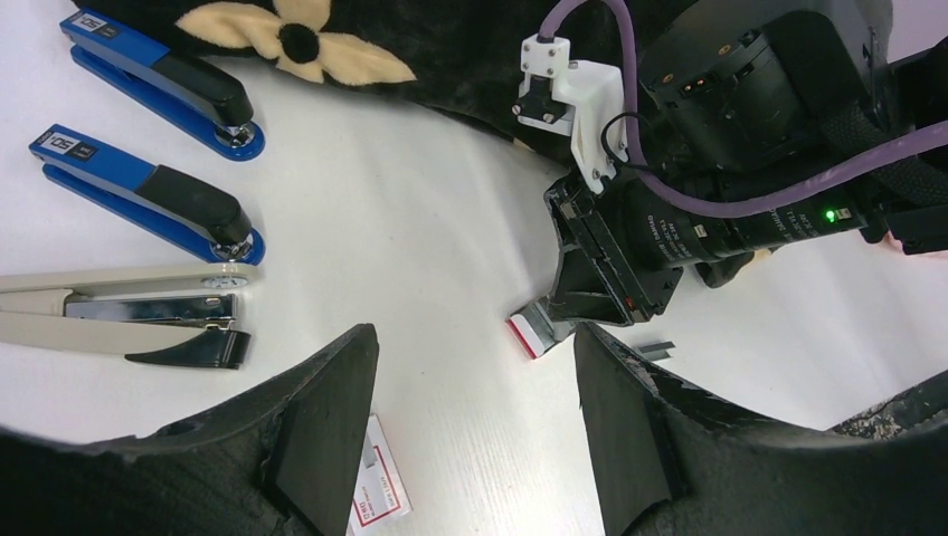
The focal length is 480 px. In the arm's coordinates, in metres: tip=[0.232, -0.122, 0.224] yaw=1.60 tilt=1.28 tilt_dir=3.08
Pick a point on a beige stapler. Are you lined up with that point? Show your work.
Beige stapler: at (123, 316)
Going straight down, the gripper lands at: (398, 407)
Error right in the image ≈ -0.176 m
Error up in the image ≈ 0.048 m
Image right, in the arm's axes = (cos(yaw), sin(yaw)) = (cos(1.60), sin(1.60)) = (-0.029, 1.000)
Image up, in the arm's axes = (-sin(yaw), cos(yaw)) = (-1.000, -0.029)
Move = error right × image right + error up × image up = -0.176 × (-0.029, 1.000) + 0.048 × (-1.000, -0.029) = (-0.043, -0.177) m
New position = tip + move = (0.232, -0.122) + (-0.043, -0.177) = (0.189, -0.299) m
Distance to move = √((-0.043)² + (-0.177)²) = 0.182 m
Lined up (within 0.02 m)? 0.182 ≥ 0.02, so no
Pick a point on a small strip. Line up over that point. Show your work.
Small strip: at (660, 350)
Going straight down, the gripper lands at: (398, 407)
Error right in the image ≈ 0.220 m
Error up in the image ≈ 0.051 m
Image right, in the arm's axes = (cos(yaw), sin(yaw)) = (cos(1.60), sin(1.60)) = (-0.029, 1.000)
Image up, in the arm's axes = (-sin(yaw), cos(yaw)) = (-1.000, -0.029)
Move = error right × image right + error up × image up = 0.220 × (-0.029, 1.000) + 0.051 × (-1.000, -0.029) = (-0.057, 0.219) m
New position = tip + move = (0.232, -0.122) + (-0.057, 0.219) = (0.175, 0.097) m
Distance to move = √((-0.057)² + 0.219²) = 0.226 m
Already lined up (within 0.02 m)? 0.226 ≥ 0.02, so no
